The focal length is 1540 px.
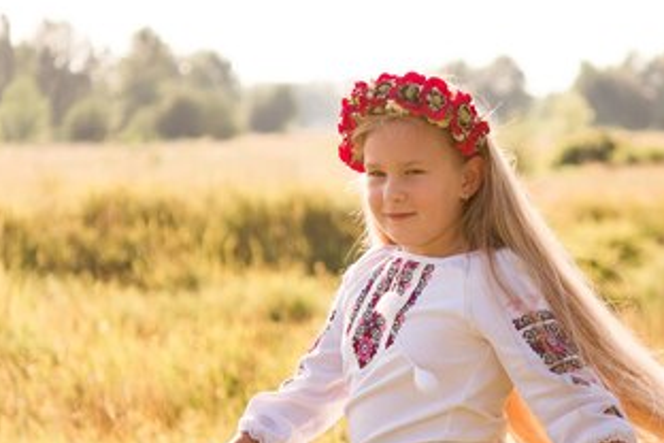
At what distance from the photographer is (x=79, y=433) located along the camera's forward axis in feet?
21.2

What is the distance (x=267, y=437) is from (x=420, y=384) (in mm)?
432

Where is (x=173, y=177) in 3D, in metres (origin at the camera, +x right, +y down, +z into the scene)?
(-1.68, -0.46, 16.54)

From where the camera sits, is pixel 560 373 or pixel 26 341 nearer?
pixel 560 373

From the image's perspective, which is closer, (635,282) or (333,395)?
(333,395)

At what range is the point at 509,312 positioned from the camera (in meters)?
2.91

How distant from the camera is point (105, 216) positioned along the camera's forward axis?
567 inches

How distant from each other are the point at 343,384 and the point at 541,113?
67858 mm

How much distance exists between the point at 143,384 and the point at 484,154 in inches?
178

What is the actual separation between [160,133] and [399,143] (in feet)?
183

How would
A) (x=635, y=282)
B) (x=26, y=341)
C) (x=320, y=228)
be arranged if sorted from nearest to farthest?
1. (x=26, y=341)
2. (x=635, y=282)
3. (x=320, y=228)

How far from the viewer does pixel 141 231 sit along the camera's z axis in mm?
13894

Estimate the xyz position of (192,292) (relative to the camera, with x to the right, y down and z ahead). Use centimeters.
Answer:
(-111, 57, 1237)

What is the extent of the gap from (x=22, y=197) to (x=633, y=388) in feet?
37.5

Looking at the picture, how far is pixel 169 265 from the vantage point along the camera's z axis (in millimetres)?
12836

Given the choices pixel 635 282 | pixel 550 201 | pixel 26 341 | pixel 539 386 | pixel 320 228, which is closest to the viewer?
pixel 539 386

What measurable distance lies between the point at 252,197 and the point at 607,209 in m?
4.79

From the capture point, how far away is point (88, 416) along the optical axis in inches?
270

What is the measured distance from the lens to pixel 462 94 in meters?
3.05

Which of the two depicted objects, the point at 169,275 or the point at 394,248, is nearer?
the point at 394,248

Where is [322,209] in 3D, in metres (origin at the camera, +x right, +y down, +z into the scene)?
(-0.10, -0.12, 15.88)

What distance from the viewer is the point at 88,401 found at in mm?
7048

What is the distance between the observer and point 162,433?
21.4 ft
